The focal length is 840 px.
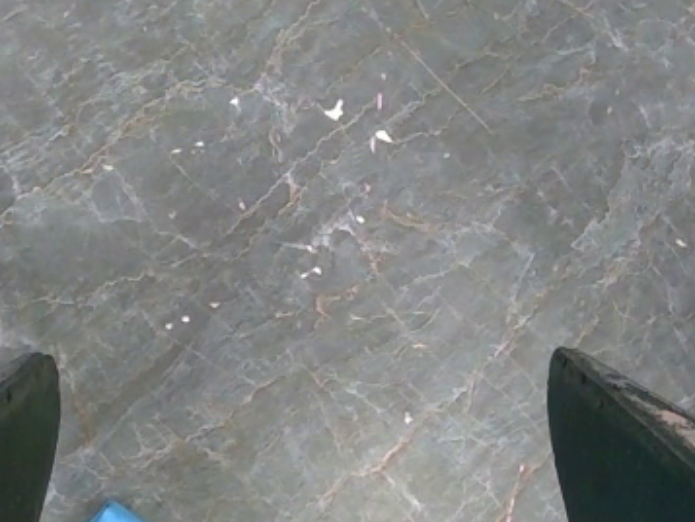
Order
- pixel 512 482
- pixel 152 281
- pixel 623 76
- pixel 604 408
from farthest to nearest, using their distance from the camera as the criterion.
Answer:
pixel 623 76 → pixel 512 482 → pixel 152 281 → pixel 604 408

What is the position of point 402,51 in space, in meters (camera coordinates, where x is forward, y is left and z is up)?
(0.403, -0.026, 0.100)

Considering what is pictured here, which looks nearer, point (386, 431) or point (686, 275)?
point (386, 431)

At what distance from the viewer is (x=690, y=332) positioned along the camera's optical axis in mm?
411

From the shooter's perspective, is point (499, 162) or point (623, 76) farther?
point (623, 76)

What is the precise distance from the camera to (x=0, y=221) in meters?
0.33

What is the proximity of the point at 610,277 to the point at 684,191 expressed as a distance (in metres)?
0.07

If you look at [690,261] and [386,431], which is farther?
[690,261]

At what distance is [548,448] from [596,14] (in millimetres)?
224

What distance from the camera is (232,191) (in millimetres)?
364

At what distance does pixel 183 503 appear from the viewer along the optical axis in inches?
12.96

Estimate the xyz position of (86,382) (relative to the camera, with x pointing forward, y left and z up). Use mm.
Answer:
(329, 104, -48)

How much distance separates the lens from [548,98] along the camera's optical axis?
1.379ft

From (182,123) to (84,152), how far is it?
44 mm

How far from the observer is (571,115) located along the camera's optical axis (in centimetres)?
42.2

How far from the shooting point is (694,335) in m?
0.41

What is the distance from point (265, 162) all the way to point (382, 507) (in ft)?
0.51

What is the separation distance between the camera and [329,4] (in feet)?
1.31

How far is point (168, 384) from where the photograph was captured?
0.34m

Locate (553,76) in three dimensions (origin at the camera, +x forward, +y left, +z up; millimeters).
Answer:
(424, -102, 92)

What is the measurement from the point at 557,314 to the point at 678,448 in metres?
0.30

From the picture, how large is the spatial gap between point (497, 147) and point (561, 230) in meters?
0.05

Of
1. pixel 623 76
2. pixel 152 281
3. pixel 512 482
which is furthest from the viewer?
pixel 623 76
